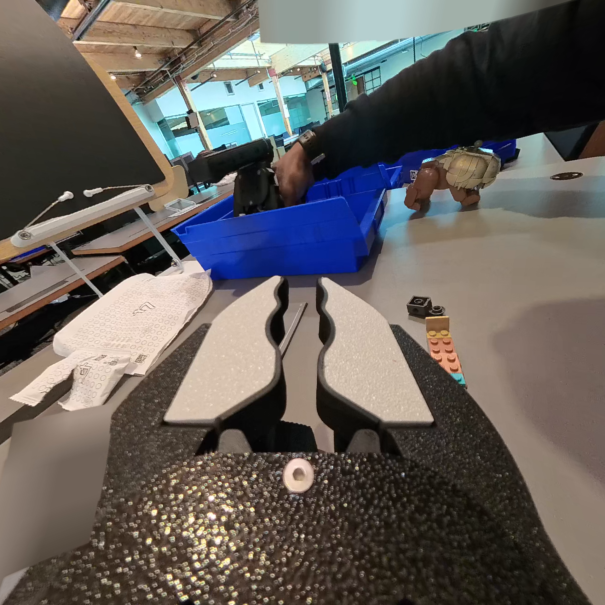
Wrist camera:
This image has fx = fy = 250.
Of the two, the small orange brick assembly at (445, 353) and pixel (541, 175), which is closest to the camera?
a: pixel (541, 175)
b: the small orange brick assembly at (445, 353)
b: the small orange brick assembly at (445, 353)

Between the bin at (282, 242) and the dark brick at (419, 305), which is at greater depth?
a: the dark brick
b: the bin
b: the bin

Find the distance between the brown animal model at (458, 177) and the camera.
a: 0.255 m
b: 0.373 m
b: 0.373 m

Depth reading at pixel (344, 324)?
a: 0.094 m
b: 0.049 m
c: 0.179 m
a: 0.094 m

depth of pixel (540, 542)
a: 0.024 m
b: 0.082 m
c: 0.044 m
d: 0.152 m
c: 0.044 m

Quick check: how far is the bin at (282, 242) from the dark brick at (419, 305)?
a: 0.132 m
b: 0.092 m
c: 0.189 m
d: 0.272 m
c: 0.189 m

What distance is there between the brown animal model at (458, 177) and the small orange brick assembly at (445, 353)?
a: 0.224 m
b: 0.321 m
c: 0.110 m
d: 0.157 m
b: 0.321 m

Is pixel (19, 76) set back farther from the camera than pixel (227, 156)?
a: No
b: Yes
b: Yes

